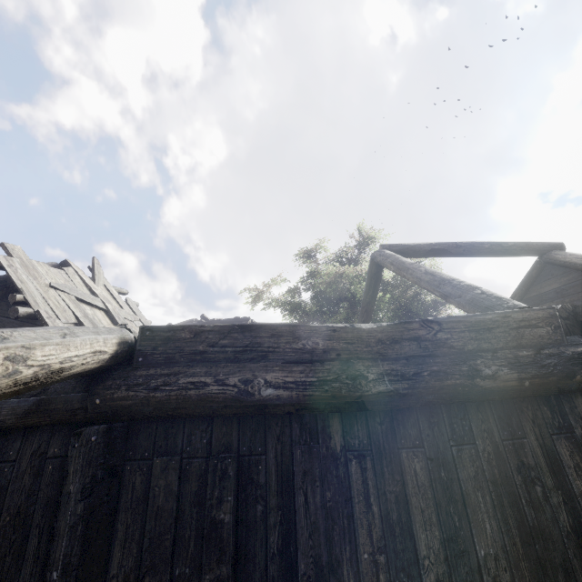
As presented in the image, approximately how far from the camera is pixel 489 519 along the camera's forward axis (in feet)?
7.90

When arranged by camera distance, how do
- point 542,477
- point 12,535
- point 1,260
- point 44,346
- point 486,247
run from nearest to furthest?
point 44,346 → point 12,535 → point 542,477 → point 1,260 → point 486,247

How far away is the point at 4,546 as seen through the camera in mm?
2238

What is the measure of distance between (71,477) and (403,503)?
2730 mm

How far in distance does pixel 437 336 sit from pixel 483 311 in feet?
5.06

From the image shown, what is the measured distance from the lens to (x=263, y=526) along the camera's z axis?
236 centimetres

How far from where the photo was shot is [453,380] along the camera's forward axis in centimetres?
271

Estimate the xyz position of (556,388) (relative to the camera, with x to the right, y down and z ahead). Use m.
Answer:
(2.53, 0.93, 2.76)

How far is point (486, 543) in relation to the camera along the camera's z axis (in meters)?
2.35

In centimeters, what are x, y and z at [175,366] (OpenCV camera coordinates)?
(-109, 71, 272)

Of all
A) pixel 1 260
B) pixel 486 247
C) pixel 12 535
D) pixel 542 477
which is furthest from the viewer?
pixel 486 247

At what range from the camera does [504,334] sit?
2.97 metres

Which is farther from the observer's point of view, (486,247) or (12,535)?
(486,247)

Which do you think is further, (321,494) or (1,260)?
(1,260)

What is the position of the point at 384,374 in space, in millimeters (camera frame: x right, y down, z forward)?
(871, 777, 2719)

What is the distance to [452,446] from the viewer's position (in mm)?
2611

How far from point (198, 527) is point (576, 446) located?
3.37 meters

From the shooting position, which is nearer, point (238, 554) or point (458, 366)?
point (238, 554)

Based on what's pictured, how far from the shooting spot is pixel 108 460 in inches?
93.8

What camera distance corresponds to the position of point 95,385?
2.53 metres

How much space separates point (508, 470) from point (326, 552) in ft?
5.62

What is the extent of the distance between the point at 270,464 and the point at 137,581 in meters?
1.23

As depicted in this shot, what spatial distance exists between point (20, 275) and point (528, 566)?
29.2 feet
